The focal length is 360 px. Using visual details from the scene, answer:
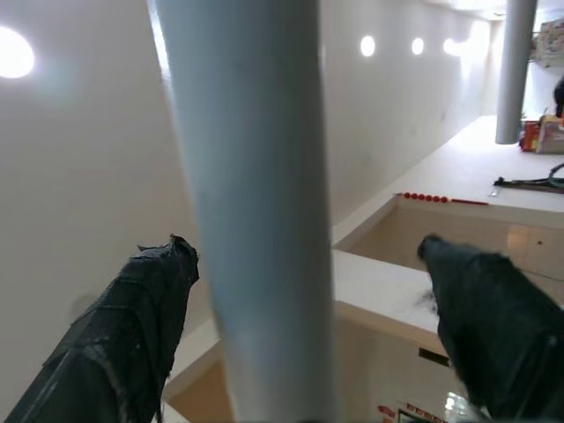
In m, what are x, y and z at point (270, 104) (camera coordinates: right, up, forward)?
(-0.003, 0.020, 0.068)

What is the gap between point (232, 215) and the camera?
7.6cm

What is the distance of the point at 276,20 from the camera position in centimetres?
6.2

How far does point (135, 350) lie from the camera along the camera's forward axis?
0.216 feet

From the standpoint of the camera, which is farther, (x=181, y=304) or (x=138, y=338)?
(x=181, y=304)

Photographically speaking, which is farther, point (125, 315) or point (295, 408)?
point (295, 408)

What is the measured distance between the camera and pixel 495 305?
0.230ft

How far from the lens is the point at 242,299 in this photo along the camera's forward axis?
8.3 cm

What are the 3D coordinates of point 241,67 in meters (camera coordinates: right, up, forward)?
(-0.008, 0.026, 0.065)

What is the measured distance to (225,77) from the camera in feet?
0.217

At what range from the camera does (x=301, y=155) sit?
7.2cm

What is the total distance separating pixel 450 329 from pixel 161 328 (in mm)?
66

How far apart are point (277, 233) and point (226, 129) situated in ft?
0.079

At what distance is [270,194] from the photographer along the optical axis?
0.075m

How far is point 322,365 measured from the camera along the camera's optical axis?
0.308 feet

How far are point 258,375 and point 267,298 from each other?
2.5 cm

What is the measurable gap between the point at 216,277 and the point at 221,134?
1.30 inches

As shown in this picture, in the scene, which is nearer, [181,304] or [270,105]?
[270,105]

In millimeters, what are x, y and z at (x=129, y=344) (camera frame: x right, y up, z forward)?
(-28, -24, 64)

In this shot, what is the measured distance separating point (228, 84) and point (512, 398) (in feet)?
0.255
